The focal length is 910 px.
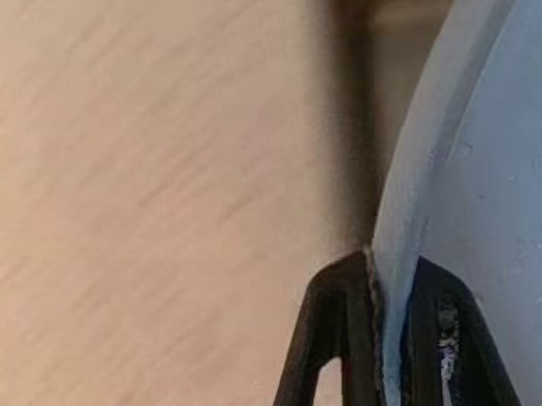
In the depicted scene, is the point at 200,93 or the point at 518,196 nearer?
the point at 518,196

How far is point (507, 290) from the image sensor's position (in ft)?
0.514

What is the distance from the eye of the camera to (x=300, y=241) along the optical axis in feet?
0.808

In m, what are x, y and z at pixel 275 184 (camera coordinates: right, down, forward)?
(0.001, -0.005, 0.248)

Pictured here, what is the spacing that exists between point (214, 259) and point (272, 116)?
0.041 metres

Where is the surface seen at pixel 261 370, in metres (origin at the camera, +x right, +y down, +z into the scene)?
(-0.003, 0.046, 0.244)

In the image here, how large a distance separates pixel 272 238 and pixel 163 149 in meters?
0.038

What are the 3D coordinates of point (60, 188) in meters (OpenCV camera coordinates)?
(-0.057, -0.003, 0.250)

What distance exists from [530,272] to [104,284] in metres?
0.127

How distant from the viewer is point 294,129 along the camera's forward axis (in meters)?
0.249

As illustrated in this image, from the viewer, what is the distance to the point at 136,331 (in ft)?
0.807

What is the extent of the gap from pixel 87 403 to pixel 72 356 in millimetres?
14

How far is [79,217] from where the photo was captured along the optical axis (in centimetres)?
24.9

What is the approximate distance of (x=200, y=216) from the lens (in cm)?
24.8

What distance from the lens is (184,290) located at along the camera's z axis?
0.246 m

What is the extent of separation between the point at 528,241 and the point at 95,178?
0.431ft

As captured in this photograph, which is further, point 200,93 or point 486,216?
point 200,93

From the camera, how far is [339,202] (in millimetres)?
247

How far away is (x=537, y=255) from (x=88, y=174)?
0.133 m

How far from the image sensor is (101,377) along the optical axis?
9.65 inches
